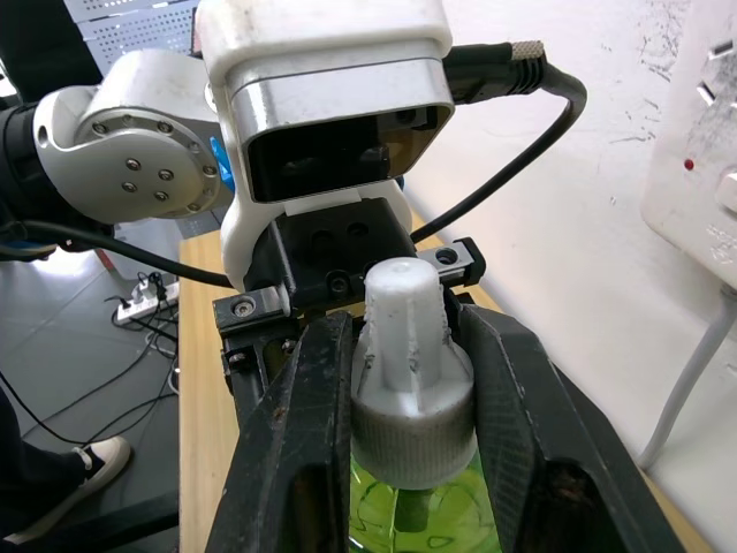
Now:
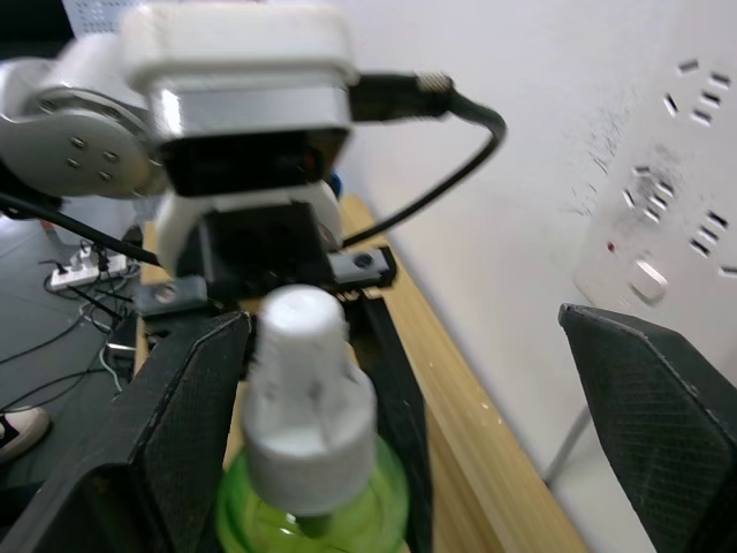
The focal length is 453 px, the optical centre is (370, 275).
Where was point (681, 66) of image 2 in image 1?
out of view
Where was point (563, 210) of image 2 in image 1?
[619, 140]
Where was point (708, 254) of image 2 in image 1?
out of view
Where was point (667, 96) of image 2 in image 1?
out of view
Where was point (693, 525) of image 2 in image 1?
on the gripper
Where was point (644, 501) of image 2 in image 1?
on the gripper
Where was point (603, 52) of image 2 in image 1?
out of view
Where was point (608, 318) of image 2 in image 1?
on the gripper
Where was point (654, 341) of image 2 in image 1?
on the gripper
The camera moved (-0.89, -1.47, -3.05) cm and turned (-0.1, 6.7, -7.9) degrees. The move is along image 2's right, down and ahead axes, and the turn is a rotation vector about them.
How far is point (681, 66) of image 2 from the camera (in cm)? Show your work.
Match in image 1: out of view, so can't triangulate
Estimated depth ≈ 17.8 cm
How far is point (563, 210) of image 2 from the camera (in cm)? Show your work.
Match in image 1: (619, 140)
Lens distortion: small
Without the rotation = (619, 140) rotated by (0.1, -6.7, 7.9) degrees = (569, 177)
Parallax in y = 177 - 210 = -33 px
Pixels from centre = 177 - 275 = -98 px
Depth = (focal length * move down - pixels from centre * move ahead) / parallax = (453 * (-1.47) - (-98) * (-3.05)) / (-33) = (-665.91 - 298.9) / (-33) = -964.81 / (-33) = 29.2 cm
